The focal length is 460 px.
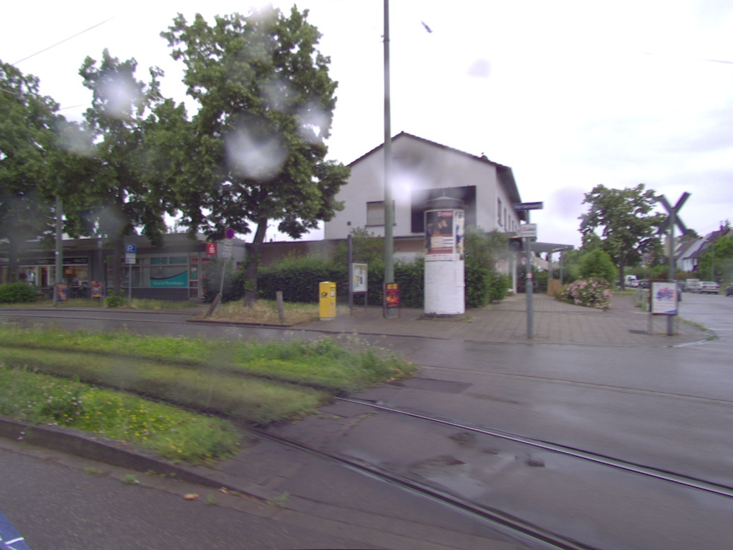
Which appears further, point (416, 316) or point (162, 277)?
point (162, 277)

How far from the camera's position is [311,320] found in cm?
1586

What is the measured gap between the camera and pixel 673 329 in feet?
44.9

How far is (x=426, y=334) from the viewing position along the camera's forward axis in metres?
12.9

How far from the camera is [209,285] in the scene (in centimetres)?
2517

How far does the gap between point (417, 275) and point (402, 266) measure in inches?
51.4

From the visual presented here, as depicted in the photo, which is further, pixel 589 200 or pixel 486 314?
pixel 589 200

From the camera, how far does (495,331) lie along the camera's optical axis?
13.6m

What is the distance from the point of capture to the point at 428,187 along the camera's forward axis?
25538 millimetres

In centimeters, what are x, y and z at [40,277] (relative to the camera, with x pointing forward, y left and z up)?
(3283, 2440, -22)

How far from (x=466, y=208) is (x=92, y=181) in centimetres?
1568

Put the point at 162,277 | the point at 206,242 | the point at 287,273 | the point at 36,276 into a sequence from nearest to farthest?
the point at 287,273 → the point at 206,242 → the point at 162,277 → the point at 36,276

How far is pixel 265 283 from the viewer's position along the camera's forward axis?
2387cm

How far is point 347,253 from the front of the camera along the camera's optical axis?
2353 centimetres

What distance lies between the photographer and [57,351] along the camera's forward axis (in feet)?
28.8

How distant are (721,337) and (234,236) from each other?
16.1m

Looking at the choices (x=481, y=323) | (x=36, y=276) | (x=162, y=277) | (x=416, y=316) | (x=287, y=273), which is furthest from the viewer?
(x=36, y=276)

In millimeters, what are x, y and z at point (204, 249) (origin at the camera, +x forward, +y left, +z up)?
(26638, 9647, 1463)

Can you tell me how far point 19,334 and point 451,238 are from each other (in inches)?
495

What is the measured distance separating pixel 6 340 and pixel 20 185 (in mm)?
16978

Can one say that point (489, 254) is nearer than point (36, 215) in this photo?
Yes

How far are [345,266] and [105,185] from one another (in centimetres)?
1147

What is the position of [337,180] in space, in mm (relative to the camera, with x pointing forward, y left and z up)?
(19142, 1234, 3865)
